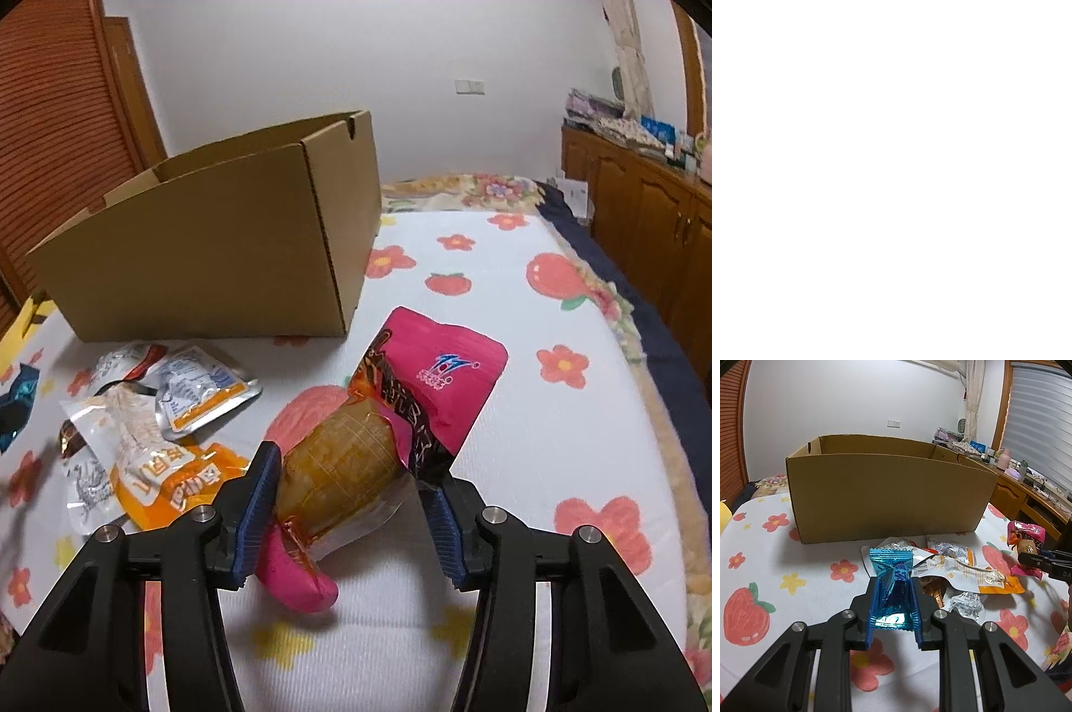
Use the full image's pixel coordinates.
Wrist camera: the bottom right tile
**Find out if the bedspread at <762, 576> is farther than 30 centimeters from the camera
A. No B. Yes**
A

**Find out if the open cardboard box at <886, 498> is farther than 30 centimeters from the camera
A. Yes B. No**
B

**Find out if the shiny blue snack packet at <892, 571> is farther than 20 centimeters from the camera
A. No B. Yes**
A

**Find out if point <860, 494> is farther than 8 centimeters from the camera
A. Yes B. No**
A

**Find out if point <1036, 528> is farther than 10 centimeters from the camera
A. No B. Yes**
B

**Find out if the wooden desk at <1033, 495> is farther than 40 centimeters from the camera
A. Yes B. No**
A

